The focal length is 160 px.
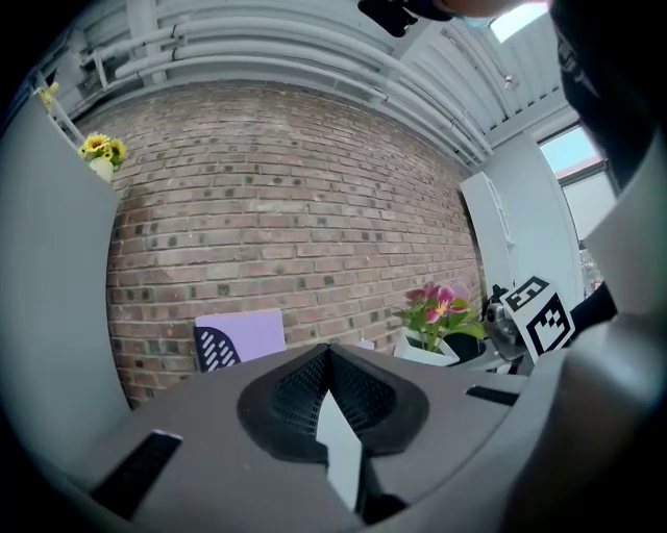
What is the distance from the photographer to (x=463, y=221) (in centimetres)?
119.2

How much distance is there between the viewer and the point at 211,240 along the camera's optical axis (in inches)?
17.83

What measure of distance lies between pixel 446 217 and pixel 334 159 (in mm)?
966

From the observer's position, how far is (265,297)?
1.626 ft

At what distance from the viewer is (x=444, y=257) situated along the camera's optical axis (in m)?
0.934

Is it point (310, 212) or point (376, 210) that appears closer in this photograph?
point (310, 212)

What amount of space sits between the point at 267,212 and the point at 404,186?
844mm

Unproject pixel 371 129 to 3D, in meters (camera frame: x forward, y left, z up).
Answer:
(0.902, -0.282, 0.988)

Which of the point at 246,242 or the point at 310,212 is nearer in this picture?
the point at 246,242

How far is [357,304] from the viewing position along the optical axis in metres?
0.623

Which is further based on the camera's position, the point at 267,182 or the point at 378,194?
the point at 378,194

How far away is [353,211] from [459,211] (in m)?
1.217

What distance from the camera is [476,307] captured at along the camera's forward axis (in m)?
1.072

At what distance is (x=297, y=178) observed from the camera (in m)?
0.612

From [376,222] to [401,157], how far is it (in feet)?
2.250

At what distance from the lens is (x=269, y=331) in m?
0.411

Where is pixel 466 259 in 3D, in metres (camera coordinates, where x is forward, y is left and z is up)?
(1.085, -1.122, 0.058)

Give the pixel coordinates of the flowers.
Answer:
[439,309]
